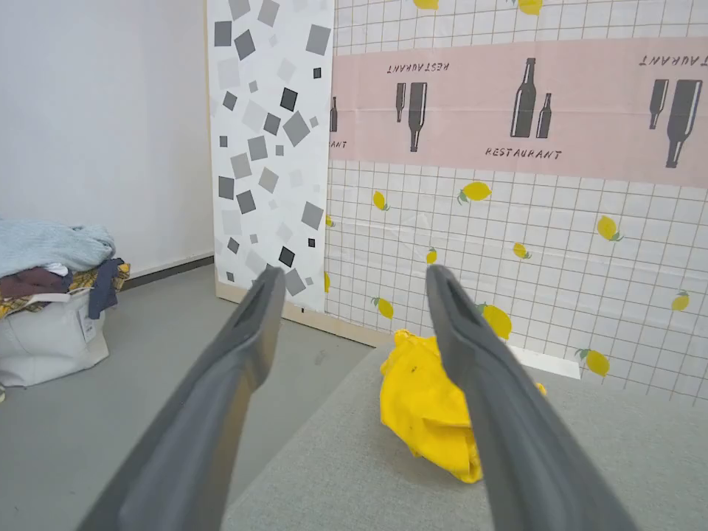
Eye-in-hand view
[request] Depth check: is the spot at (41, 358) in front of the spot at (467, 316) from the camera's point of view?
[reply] No.
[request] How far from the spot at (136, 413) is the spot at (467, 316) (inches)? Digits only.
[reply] 43.1
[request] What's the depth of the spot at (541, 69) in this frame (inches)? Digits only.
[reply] 33.0
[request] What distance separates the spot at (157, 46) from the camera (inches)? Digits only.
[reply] 56.7
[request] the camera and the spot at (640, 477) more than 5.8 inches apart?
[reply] Yes.
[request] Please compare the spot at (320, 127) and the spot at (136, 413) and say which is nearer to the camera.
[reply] spot at (136, 413)
